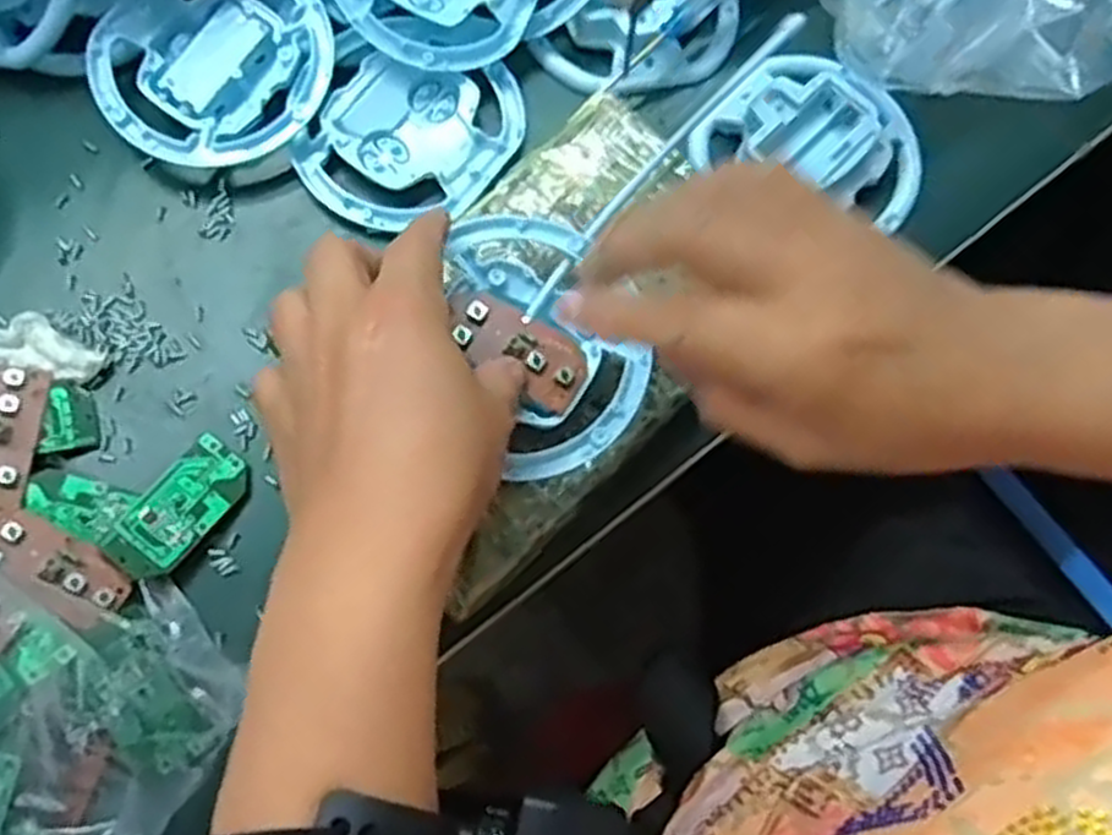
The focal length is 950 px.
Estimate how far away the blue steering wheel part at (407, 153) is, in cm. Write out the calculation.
Edges: (292, 146), (522, 146)
True size ≈ 10.4 cm
Apparent size = 522 − 292 = 230 px
Distance from the camera = focal length × true size / apparent size = 950 × 10.4 / 230 = 43.0 cm
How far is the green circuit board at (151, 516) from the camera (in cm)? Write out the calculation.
Edges: (28, 510), (243, 460)
True size ≈ 8.8 cm
Apparent size = √((243 − 28)² + (510 − 460)²) = 221 px
Distance from the camera = focal length × true size / apparent size = 950 × 8.8 / 221 = 37.8 cm
